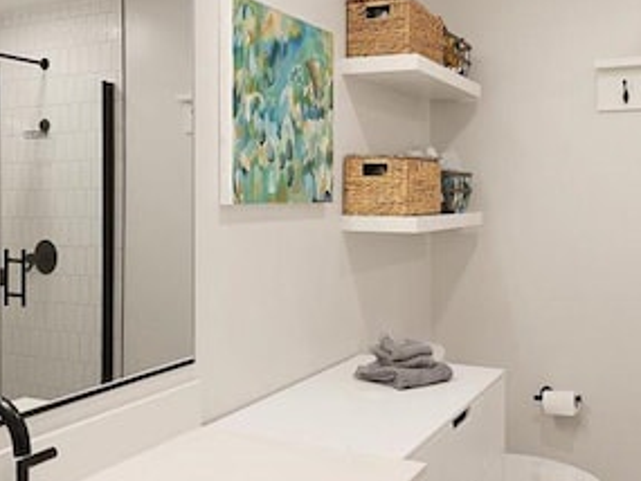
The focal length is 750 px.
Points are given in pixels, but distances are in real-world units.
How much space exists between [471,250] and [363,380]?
3.69 ft

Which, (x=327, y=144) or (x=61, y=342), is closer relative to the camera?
(x=61, y=342)

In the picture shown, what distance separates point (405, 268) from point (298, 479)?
1647mm

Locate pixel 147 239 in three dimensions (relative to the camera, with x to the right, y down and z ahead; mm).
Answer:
(-391, -5, 1728)

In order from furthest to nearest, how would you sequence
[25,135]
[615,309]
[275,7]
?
1. [615,309]
2. [275,7]
3. [25,135]

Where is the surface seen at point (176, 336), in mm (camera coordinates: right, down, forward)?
(-334, 221, 1785)

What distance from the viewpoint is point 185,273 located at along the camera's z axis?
1809 millimetres

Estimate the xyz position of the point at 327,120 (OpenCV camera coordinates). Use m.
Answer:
(0.02, -0.38, 2.33)

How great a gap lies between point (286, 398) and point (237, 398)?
6.2 inches

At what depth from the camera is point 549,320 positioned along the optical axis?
118 inches

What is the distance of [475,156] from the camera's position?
3.13m

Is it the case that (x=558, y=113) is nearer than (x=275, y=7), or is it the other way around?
(x=275, y=7)

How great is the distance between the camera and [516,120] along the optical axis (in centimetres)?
303

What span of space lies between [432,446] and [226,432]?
1.57ft

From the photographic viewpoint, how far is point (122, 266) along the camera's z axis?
5.56 ft

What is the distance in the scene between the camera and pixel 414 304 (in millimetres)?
3092

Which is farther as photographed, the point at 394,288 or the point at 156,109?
the point at 394,288

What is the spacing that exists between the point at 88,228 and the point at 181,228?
229 millimetres

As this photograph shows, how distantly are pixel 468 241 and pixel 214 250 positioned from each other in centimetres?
156

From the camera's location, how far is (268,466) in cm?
153

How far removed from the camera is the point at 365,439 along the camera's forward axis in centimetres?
169

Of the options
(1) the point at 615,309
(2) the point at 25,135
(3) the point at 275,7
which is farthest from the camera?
(1) the point at 615,309

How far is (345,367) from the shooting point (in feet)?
8.01
